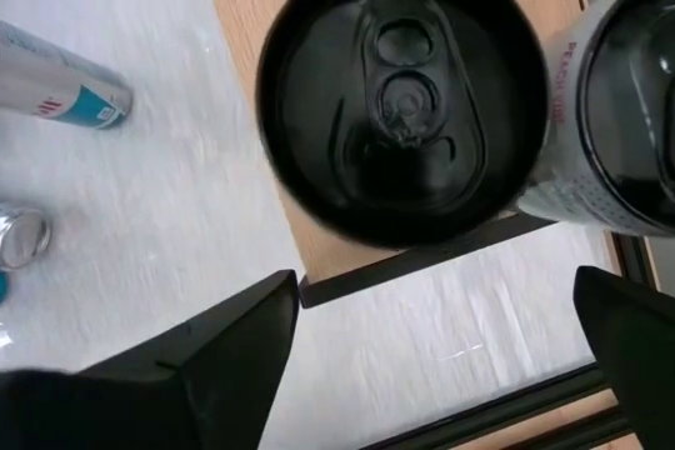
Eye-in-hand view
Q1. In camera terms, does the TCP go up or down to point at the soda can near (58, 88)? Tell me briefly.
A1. Up in the wrist-cam view.

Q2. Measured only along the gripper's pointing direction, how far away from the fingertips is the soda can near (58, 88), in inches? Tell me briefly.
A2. Close to 7.3 inches.

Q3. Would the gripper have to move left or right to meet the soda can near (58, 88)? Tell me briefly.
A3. Left, I think.

